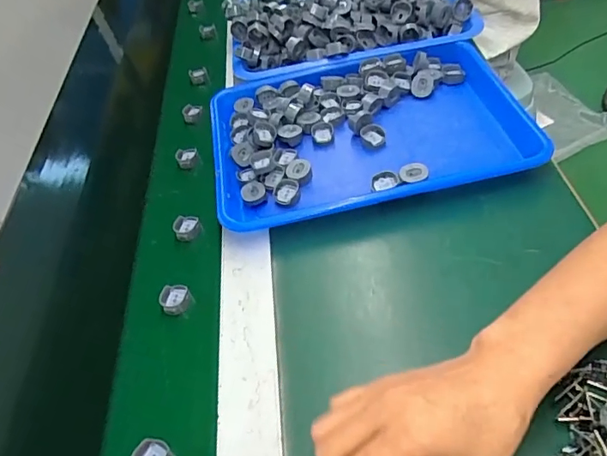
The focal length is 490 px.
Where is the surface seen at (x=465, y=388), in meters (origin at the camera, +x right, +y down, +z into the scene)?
(0.093, 0.093, 0.282)

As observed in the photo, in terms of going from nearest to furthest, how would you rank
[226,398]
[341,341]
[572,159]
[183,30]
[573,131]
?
[226,398], [341,341], [183,30], [572,159], [573,131]

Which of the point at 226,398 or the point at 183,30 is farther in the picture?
the point at 183,30

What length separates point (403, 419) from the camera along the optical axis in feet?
0.88

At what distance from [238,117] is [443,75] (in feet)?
0.84

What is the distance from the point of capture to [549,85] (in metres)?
1.61

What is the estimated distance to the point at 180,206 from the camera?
557 mm

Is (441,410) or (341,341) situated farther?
(341,341)

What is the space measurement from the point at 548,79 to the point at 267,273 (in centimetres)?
151.5

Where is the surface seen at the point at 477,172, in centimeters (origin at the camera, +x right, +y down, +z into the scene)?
(16.7, -5.3, 46.6)

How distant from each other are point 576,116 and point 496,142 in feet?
4.11

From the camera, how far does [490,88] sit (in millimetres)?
580

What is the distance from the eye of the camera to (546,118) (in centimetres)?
157.8

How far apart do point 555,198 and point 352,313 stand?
0.752 ft

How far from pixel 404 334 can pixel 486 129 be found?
0.26 metres

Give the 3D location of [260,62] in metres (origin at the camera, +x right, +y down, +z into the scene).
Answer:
(-0.057, -0.218, 0.640)

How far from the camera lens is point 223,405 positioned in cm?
38.1

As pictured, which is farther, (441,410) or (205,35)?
(205,35)

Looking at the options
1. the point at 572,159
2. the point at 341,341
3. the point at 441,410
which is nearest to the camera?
the point at 441,410

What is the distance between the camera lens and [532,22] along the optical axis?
90.3 centimetres

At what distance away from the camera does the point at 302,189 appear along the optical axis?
50.7cm

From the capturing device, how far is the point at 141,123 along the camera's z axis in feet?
4.62

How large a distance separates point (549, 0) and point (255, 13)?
1.73 metres
